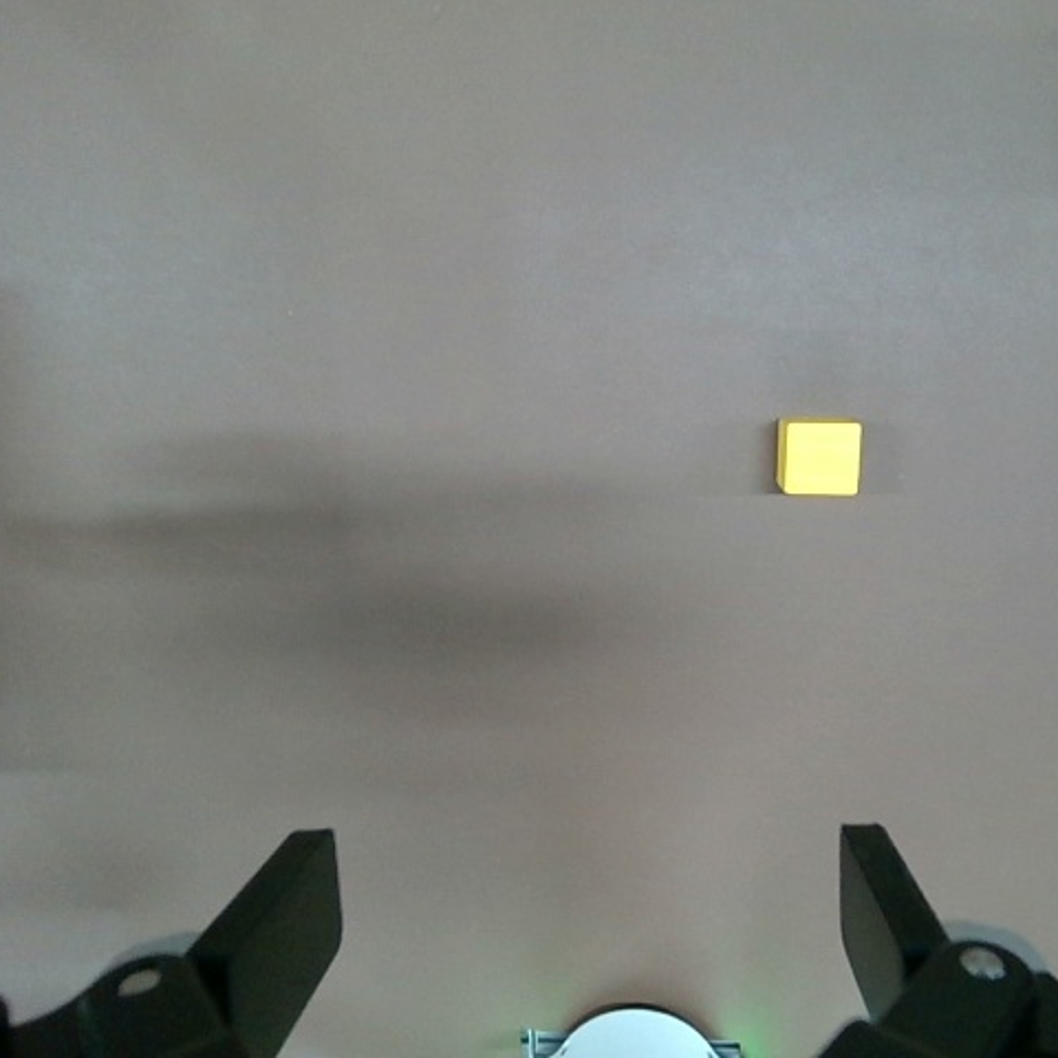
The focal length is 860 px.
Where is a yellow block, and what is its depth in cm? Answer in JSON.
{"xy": [821, 450], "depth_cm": 57.7}
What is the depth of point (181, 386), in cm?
62.9
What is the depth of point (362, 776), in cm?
68.6
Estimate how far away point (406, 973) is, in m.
0.721
